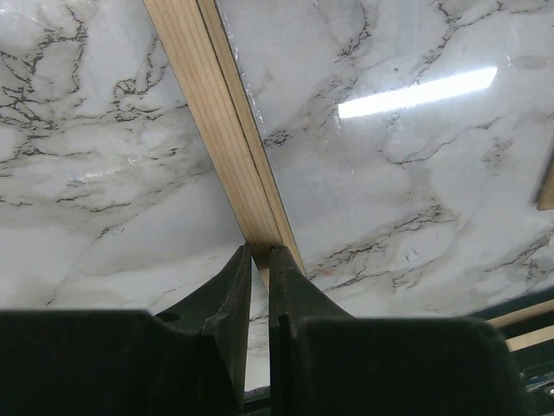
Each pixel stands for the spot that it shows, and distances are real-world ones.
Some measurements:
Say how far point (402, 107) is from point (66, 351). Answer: 15.0cm
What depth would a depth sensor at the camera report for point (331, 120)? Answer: 14.6cm
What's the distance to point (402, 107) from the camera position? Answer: 14.8cm
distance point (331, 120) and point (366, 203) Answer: 4.8cm
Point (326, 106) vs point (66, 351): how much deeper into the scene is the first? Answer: 11.1cm
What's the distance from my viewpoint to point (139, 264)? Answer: 16.6cm
